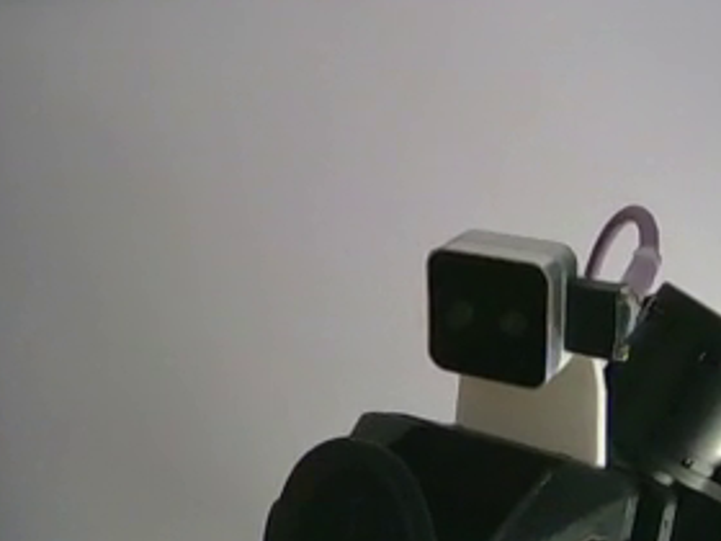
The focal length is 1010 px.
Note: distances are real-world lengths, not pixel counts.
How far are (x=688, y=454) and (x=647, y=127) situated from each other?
53.9 cm

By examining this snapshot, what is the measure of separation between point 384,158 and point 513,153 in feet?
0.354

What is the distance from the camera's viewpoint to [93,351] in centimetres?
80.6

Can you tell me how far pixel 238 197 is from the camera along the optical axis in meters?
0.826

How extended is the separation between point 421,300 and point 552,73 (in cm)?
22.1

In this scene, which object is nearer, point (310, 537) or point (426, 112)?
point (310, 537)

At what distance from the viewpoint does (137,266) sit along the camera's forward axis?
2.674 ft

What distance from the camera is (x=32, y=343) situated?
2.630ft

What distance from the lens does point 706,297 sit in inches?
33.33

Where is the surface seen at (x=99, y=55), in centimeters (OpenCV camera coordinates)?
(-21.5, -17.7, 82.5)

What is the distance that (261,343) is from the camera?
0.820m

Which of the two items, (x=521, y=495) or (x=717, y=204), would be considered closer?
(x=521, y=495)

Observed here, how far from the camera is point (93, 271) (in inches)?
31.93

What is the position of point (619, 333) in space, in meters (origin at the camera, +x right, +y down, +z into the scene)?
(0.078, 0.019, 0.306)

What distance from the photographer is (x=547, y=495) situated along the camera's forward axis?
10.65 inches

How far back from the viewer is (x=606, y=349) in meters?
0.306

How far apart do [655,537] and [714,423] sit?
0.256 feet

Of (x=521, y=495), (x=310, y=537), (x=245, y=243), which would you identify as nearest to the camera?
(x=310, y=537)

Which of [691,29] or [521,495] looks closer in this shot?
[521,495]

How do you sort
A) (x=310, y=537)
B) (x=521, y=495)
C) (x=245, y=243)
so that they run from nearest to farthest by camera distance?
(x=310, y=537) < (x=521, y=495) < (x=245, y=243)

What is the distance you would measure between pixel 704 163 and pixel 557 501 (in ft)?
2.130

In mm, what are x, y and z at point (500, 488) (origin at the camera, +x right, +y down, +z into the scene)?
(38, 59, 276)
